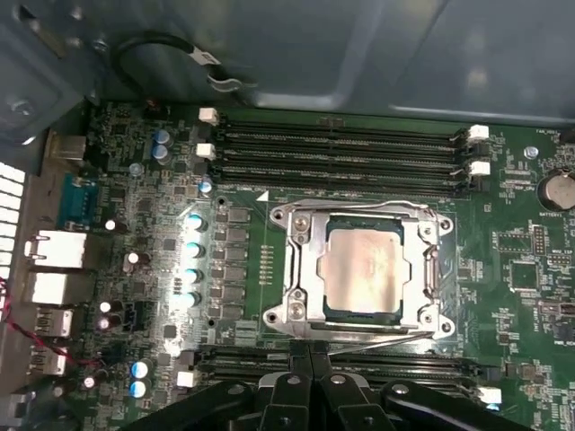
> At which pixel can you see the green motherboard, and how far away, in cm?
<504, 287>, 19.6 centimetres
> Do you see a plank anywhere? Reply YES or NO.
NO
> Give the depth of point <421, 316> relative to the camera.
Point <421, 316> sits about 18.5 centimetres away.
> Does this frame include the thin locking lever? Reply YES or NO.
YES
